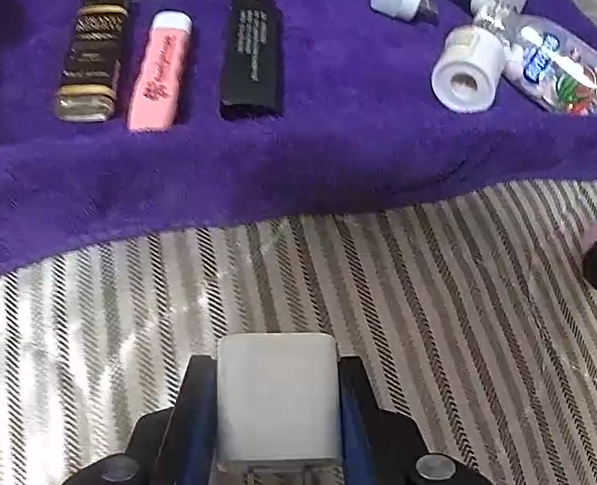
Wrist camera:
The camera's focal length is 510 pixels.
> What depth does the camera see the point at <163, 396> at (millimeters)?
132 mm
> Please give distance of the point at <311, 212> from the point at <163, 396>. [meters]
0.077 m
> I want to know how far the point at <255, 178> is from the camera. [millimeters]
149 mm
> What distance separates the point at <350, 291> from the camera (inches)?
6.3 in
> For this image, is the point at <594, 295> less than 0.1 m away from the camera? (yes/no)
no
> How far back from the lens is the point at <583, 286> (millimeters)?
182 mm
